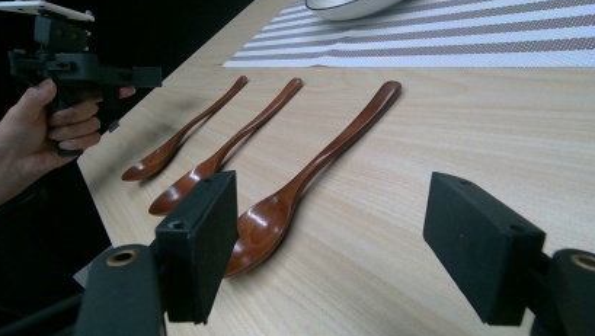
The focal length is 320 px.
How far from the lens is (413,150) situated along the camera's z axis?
186 mm

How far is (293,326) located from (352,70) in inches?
8.50

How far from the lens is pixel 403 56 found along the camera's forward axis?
0.257 m

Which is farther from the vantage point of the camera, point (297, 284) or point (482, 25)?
point (482, 25)

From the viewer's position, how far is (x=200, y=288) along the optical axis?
0.234 ft

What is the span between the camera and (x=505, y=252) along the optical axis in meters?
0.066

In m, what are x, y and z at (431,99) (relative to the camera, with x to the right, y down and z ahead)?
(0.088, -0.045, 0.207)

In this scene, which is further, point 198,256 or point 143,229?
point 143,229

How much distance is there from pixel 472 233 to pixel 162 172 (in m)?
0.327

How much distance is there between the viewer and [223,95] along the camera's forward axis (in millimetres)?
406

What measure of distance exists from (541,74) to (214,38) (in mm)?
601

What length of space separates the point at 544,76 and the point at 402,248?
0.416 feet

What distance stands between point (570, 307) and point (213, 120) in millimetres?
357

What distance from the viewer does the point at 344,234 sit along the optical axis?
0.564ft

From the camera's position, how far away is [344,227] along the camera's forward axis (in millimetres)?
175

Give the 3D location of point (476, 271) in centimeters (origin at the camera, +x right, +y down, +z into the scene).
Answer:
(4.3, 2.5, 7.6)

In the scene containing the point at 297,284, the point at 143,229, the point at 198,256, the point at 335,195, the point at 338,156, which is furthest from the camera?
the point at 143,229

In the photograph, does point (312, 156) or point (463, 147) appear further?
point (312, 156)

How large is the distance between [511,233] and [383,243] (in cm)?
9.5

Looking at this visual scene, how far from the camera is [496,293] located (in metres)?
0.069

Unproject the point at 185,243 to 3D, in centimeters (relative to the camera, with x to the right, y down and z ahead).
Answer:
(-2.4, 1.6, 6.7)

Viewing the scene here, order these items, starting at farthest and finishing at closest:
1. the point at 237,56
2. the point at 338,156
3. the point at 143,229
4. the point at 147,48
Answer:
the point at 147,48, the point at 237,56, the point at 143,229, the point at 338,156

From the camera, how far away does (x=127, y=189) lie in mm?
361
